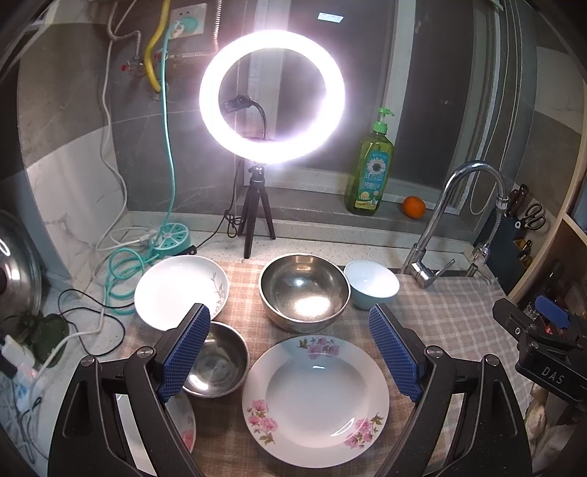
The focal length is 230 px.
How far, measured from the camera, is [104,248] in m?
0.425

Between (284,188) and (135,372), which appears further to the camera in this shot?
(284,188)

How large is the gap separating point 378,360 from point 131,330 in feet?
1.384

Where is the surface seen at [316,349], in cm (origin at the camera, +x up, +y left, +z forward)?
(-15.7, -4.0, 30.9)

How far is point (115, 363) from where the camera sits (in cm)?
5.9

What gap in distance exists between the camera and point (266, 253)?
0.549 m

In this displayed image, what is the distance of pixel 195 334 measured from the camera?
0.093 meters

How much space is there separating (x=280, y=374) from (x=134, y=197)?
0.596m

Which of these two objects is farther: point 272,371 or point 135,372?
point 272,371

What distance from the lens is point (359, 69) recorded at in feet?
1.486

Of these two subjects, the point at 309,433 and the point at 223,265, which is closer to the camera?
the point at 309,433

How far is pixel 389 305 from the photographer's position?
410 millimetres

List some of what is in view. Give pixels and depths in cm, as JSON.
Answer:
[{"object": "grey sprig", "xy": [219, 291], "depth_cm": 39.2}, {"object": "round power strip", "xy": [172, 239], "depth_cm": 50.8}, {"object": "large steel bowl", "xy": [303, 292], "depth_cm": 38.5}, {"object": "pink-flowered plate", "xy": [315, 394], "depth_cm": 26.3}, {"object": "light blue bowl", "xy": [371, 284], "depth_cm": 41.4}, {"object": "small steel bowl", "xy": [220, 361], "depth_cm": 28.1}]

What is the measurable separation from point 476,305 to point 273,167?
67.8 cm

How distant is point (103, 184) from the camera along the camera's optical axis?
1.390 ft

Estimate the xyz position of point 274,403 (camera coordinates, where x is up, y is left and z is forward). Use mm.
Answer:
(-211, 20, 243)

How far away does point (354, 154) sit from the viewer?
0.605m

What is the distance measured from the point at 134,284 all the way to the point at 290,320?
14.59 inches
